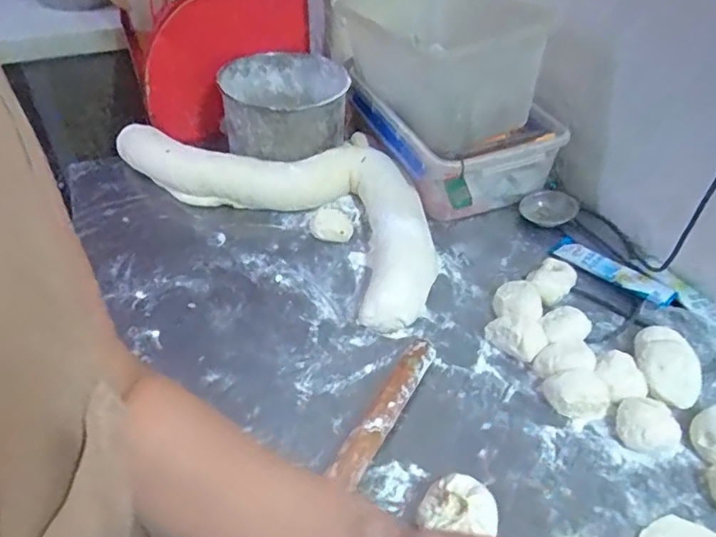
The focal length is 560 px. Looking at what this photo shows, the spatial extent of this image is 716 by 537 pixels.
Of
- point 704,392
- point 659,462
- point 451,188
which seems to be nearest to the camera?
point 659,462

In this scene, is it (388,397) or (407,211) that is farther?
(407,211)

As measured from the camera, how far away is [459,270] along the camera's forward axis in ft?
2.727

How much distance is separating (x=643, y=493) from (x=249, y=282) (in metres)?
0.532

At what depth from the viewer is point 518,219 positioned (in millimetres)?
876

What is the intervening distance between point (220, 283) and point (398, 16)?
1.894 ft

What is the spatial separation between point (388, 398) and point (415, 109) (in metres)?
0.576

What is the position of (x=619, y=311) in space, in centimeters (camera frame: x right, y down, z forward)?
(35.0, 5.8, 74.7)

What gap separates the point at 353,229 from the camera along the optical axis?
84.2 cm

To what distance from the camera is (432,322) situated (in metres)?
0.740

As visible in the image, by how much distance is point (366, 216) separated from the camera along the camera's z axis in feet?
2.851

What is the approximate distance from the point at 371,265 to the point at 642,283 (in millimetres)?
377

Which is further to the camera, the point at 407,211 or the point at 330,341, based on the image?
the point at 407,211

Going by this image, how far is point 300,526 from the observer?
0.302 metres

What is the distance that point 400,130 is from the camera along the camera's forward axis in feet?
2.877

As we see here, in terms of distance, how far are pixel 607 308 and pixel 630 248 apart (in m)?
0.145

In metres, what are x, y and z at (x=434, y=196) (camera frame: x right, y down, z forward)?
(0.114, -0.108, 0.835)

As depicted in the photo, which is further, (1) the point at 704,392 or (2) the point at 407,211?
(2) the point at 407,211

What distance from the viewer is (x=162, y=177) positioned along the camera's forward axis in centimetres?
89.2

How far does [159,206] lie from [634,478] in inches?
28.80

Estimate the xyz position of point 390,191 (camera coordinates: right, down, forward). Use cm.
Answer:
(5.0, -12.0, 86.5)

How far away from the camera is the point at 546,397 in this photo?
2.128 ft

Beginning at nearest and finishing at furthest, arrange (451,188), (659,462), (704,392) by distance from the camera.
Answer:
(659,462), (704,392), (451,188)
